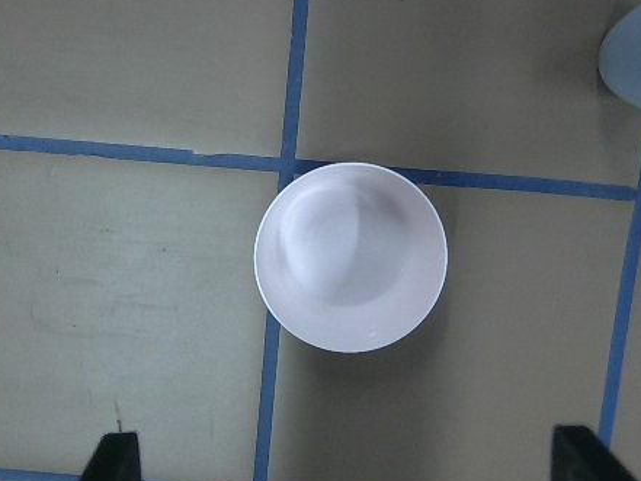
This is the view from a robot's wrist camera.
depth to the point at <83, 31>: 0.426 metres.
depth to the point at <422, 132>: 0.447 metres.
depth to the point at <529, 144>: 0.450 metres.
depth to the point at <164, 215>: 0.452 metres.
depth to the point at <499, 349>: 0.477 metres.
depth to the point at <50, 233>: 0.451 metres.
range to the point at <615, 109>: 0.448 metres.
